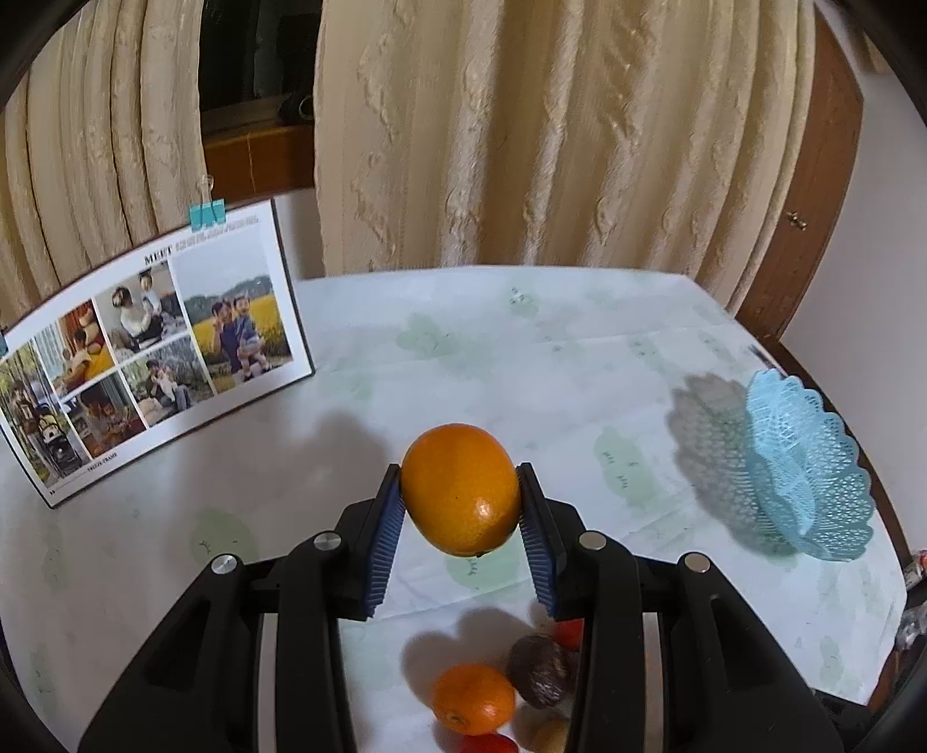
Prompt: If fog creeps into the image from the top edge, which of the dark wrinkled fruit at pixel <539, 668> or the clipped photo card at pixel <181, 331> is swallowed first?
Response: the clipped photo card

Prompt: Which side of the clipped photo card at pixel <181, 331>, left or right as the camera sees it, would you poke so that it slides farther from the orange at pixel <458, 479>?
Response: right

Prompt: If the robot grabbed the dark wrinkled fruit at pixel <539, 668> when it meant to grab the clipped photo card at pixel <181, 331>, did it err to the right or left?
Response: right

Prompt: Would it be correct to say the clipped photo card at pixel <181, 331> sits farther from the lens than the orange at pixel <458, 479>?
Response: yes

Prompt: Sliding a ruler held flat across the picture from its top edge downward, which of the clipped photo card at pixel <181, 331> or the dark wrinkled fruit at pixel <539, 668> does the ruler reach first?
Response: the clipped photo card

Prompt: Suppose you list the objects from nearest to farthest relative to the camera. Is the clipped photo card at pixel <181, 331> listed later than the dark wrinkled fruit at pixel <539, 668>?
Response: yes

